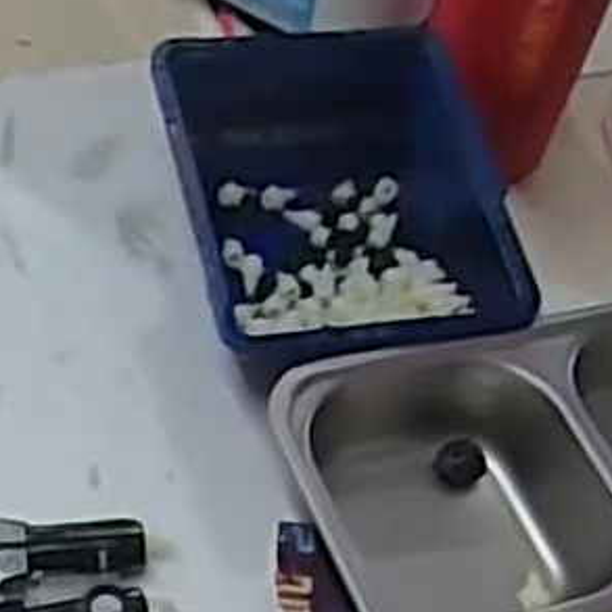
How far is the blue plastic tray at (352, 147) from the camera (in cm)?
51.9
